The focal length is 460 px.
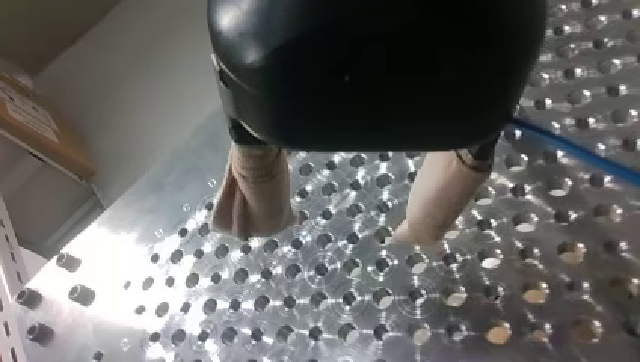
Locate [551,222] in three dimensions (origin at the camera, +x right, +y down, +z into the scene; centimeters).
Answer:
(8.7, 1.0, 17.7)

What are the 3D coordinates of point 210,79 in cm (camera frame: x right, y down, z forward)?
(-37.7, -38.2, 150.9)

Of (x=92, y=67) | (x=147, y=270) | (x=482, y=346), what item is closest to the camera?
(x=482, y=346)

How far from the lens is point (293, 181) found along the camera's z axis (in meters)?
0.238

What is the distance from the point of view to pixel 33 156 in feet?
4.146

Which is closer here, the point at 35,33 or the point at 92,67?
the point at 92,67

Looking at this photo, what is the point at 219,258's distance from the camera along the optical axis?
0.764ft

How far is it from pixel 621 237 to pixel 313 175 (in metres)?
0.135

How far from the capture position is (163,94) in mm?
1568

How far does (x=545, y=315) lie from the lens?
0.530ft

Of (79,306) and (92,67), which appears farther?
(92,67)

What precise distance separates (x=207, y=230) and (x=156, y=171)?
6.8 centimetres

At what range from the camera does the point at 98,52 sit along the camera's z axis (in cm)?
192.0

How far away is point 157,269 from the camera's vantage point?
0.805 feet

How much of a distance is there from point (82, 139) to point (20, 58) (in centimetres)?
74.3

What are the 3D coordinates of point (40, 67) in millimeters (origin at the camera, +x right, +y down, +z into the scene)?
(-1286, -578, 2072)

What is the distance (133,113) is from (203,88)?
0.275 meters

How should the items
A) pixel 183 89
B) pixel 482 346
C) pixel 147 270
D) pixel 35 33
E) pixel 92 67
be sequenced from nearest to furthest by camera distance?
pixel 482 346 → pixel 147 270 → pixel 183 89 → pixel 92 67 → pixel 35 33

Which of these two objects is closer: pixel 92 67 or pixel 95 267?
pixel 95 267

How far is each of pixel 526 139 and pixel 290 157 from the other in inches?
4.58

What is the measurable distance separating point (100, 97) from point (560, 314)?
72.86 inches

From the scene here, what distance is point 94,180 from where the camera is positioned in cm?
143.6

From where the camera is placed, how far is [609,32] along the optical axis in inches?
8.20
